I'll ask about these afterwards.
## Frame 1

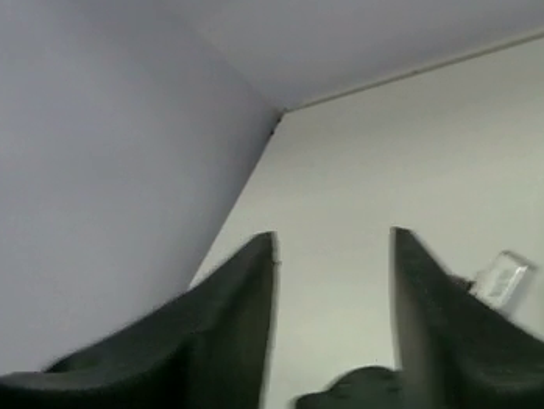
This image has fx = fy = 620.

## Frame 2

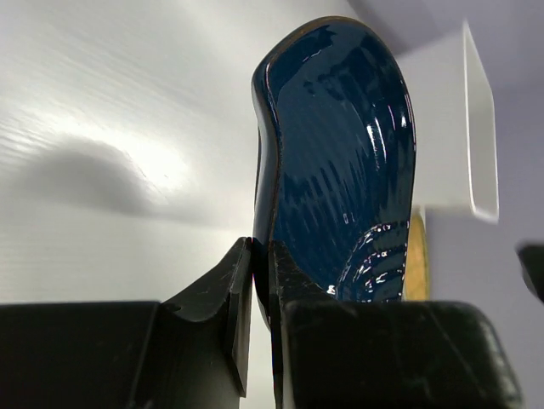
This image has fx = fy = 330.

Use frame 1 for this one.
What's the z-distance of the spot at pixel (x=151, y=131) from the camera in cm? 100.8 cm
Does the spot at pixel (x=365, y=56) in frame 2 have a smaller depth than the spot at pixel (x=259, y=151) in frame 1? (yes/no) yes
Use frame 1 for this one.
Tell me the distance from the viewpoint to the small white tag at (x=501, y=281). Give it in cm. 37.4 cm
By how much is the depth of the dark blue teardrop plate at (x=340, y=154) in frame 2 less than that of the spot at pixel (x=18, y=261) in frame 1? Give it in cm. 72.2 cm
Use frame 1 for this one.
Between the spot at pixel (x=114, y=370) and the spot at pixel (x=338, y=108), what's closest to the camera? the spot at pixel (x=114, y=370)
